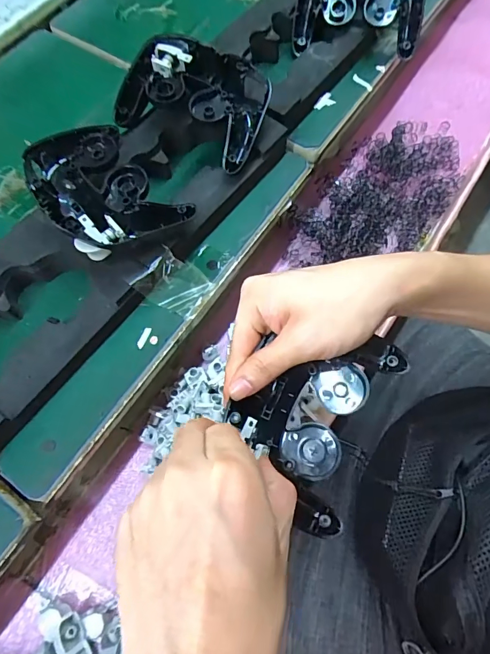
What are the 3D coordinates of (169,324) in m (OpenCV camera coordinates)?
(-0.067, -0.002, 0.358)

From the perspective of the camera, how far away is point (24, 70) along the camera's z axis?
1.633ft

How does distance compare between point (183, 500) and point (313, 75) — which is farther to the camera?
point (313, 75)

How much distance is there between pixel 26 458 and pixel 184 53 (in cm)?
38.5

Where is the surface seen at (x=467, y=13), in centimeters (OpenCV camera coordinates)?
(35.2, -49.6, 64.1)

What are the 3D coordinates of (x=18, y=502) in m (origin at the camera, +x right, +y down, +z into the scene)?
(-0.176, 0.136, 0.314)

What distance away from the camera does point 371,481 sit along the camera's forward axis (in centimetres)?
44.1

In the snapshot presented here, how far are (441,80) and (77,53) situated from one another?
1.682 ft

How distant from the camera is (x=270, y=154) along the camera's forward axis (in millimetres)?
396

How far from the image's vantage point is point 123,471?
0.40 metres

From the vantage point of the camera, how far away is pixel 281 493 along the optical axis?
232 mm

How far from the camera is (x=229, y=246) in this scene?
38.5cm

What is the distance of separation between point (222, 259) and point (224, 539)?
0.26 meters

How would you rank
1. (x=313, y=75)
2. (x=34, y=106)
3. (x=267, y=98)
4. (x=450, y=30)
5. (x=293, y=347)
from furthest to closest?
(x=450, y=30), (x=34, y=106), (x=313, y=75), (x=267, y=98), (x=293, y=347)

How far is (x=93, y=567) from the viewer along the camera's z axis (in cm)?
37.1

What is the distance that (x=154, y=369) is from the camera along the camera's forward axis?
1.138 feet

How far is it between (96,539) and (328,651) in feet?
0.80

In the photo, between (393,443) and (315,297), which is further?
(393,443)

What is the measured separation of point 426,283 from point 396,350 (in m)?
0.06

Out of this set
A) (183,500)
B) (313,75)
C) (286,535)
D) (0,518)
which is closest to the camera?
(183,500)

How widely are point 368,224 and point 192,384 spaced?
28.3 cm

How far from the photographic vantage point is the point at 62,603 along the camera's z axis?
0.36m

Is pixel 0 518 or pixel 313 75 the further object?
pixel 313 75
